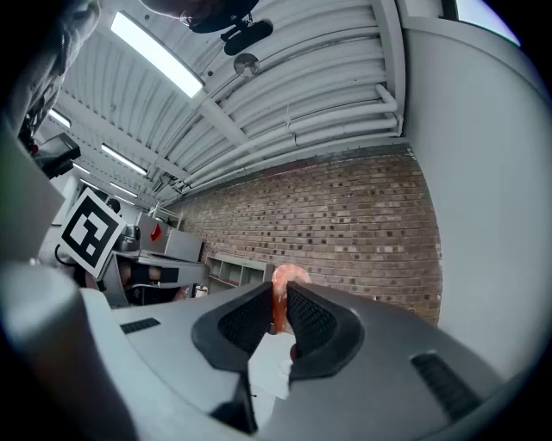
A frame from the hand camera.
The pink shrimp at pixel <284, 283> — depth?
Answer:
The z-distance from the camera to the pink shrimp at pixel <284, 283> is 11 cm.
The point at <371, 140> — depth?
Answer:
The z-distance from the camera to the point at <371, 140> is 109 cm.
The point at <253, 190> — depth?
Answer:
The z-distance from the camera to the point at <253, 190> is 162 cm.
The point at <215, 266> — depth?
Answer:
The z-distance from the camera to the point at <215, 266> is 140 cm.
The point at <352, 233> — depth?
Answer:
The z-distance from the camera to the point at <352, 233> is 93 cm.
